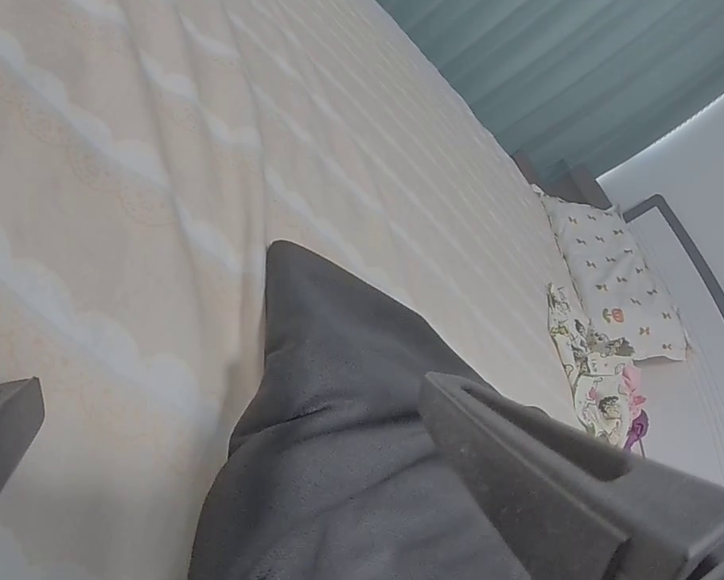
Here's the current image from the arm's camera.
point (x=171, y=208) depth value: 16.7 centimeters
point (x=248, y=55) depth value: 28.7 centimeters
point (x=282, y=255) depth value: 20.8 centimeters
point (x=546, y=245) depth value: 121.1 centimeters
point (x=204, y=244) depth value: 18.0 centimeters
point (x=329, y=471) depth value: 14.8 centimeters
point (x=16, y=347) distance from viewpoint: 9.8 centimeters
